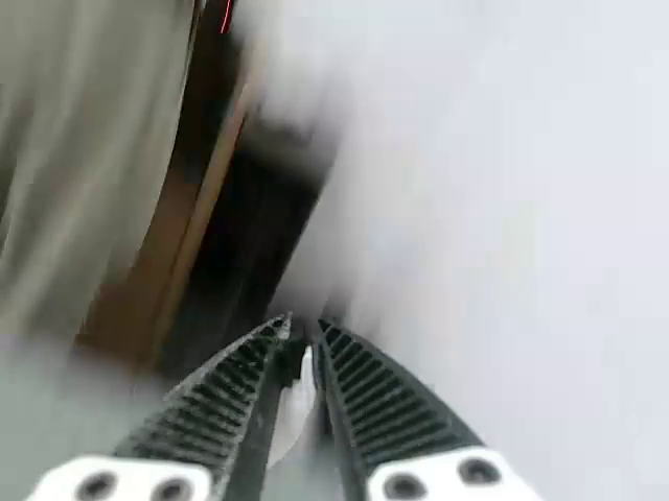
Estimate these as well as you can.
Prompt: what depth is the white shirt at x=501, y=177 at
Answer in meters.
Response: Roughly 0.618 m from the viewpoint.

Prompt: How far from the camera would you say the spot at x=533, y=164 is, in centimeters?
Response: It's about 57.7 cm away.

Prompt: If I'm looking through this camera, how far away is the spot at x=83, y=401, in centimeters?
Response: Maybe 45.8 cm.

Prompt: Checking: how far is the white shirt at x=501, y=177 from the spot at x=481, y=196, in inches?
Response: That's roughly 1.5 in.

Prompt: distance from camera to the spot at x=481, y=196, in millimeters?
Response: It's roughly 645 mm from the lens.

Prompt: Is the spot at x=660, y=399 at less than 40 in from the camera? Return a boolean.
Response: true

